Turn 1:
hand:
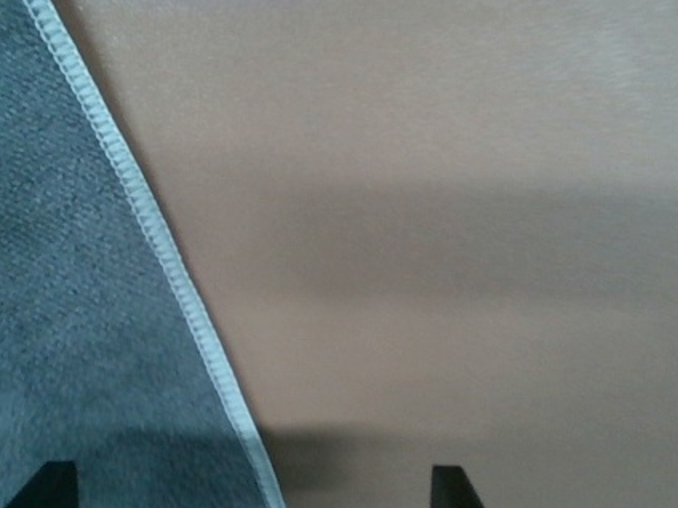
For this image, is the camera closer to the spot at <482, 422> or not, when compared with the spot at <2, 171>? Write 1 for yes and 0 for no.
0
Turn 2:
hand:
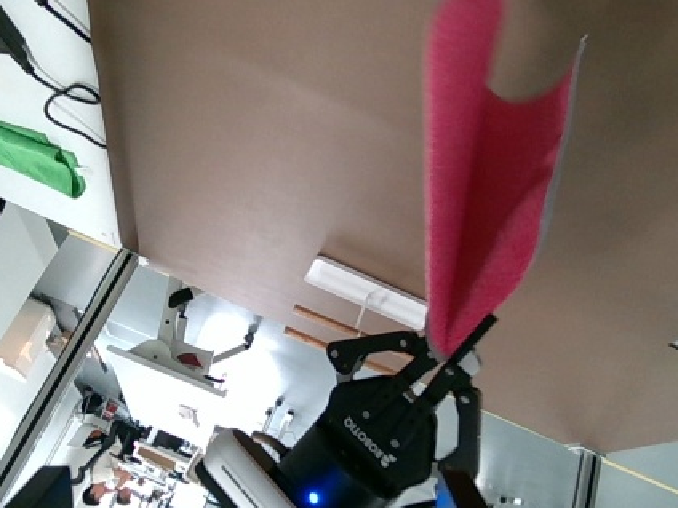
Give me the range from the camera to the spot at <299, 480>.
Close to 0.381m.
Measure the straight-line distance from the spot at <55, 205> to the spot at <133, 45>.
0.654m
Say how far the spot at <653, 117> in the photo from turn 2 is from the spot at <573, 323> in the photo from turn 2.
approx 0.462m
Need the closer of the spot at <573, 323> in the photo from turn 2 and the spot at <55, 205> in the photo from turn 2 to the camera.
I'd say the spot at <573, 323> in the photo from turn 2.
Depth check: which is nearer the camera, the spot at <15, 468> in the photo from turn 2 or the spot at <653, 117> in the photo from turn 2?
The spot at <653, 117> in the photo from turn 2, it seems.
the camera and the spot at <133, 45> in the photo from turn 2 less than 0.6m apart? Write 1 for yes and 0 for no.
0
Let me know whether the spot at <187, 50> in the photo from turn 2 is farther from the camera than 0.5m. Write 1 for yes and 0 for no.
1
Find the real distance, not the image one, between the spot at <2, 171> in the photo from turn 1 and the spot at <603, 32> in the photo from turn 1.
approx 0.151m
